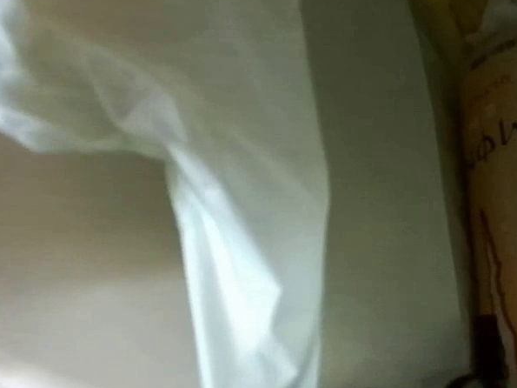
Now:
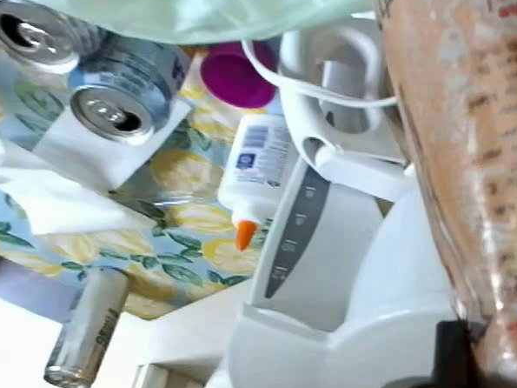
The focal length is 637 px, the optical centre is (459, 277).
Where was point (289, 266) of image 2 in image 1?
out of view
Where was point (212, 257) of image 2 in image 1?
out of view
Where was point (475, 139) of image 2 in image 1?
moved
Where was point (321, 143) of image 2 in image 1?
out of view
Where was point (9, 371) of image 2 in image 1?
out of view
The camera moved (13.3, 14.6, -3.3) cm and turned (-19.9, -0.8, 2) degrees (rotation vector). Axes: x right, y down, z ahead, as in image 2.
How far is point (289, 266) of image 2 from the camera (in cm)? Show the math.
Same point in image 1: out of view, so can't triangulate
Depth: about 33.7 cm
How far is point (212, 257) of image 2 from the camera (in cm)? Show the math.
Same point in image 1: out of view, so can't triangulate
Depth: about 79.9 cm
